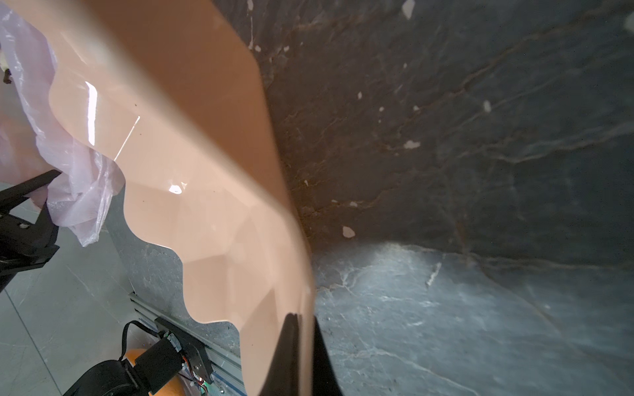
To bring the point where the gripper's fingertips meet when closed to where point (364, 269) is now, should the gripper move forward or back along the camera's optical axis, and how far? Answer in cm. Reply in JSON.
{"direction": "forward", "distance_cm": 3.5}

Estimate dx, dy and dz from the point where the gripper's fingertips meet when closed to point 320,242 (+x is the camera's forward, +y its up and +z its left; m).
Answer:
(0.049, 0.024, -0.012)

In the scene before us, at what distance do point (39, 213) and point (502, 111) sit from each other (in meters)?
0.399

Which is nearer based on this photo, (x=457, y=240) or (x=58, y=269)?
(x=457, y=240)

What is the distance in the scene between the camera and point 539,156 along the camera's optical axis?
2.94 inches

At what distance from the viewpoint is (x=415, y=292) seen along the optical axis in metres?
0.115

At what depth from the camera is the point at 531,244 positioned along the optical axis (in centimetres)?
8.3

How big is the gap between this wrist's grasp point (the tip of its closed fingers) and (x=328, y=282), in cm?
5.7

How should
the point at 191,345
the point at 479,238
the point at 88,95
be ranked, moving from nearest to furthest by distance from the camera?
the point at 479,238 < the point at 88,95 < the point at 191,345

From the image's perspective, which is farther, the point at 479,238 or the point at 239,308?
the point at 239,308

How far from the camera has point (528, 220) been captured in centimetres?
8.1

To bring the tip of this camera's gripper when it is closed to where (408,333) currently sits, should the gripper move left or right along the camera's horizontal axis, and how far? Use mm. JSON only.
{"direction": "right", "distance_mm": 61}

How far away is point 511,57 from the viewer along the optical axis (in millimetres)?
72

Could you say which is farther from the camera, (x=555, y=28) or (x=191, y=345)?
(x=191, y=345)

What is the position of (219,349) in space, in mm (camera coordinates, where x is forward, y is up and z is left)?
(309, -198, 115)

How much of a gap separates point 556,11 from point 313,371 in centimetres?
11.9

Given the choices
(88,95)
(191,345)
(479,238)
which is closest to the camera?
(479,238)

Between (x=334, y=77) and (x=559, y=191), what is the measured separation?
0.095 metres

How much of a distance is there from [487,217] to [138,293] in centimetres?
67.9

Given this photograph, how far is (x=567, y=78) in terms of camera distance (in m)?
0.067

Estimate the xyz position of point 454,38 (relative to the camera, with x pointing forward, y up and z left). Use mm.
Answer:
(79, 53, -54)

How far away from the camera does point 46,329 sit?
491 mm

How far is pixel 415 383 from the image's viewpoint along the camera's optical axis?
132mm

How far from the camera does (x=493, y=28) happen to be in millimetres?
72

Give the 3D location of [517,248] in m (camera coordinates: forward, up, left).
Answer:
(0.085, -0.018, -0.083)

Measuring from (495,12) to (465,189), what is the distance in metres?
0.056

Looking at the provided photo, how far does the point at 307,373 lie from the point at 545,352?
10.2cm
